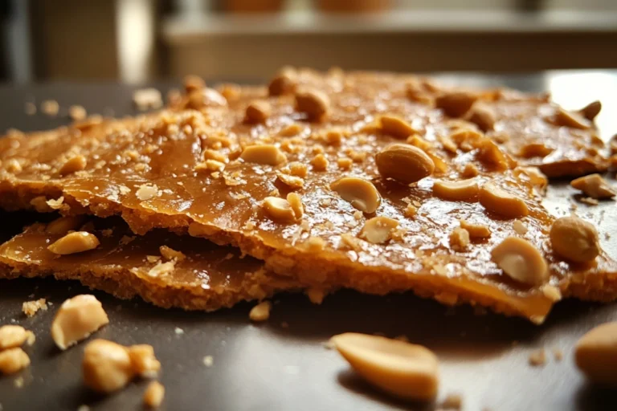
The real-world width of the chopped peanut located at (391, 364) is close to 7mm.
The overall length of the chopped peanut located at (391, 364) works out to 16mm.
From the lens, the chopped peanut located at (391, 364) is about 125mm away.
